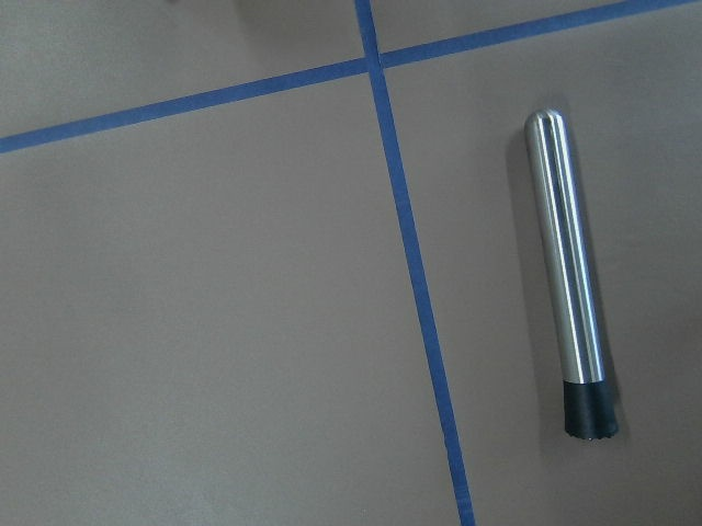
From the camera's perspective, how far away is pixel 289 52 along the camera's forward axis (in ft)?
1.098

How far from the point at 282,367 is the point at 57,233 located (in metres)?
0.177

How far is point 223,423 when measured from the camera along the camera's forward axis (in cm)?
35.0

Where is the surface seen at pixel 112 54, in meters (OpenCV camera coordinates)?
(-0.158, -0.140, 0.337)

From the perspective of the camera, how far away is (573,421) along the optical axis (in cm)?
33.0

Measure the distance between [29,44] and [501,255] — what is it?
345 millimetres

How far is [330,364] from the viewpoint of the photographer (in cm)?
34.6

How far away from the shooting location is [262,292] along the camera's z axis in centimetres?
34.4

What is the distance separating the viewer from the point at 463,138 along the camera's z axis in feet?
1.102

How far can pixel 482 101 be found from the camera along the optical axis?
0.334m

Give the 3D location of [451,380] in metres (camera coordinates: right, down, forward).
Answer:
(0.067, 0.078, 0.345)

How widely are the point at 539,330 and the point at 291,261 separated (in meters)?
0.172

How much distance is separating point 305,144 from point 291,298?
0.104 metres

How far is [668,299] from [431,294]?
15.8 centimetres

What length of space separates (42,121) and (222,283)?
0.531ft

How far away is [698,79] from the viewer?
1.085ft

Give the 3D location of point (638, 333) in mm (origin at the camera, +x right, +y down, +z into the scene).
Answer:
(192, 45, 341)

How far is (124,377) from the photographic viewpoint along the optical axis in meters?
0.349
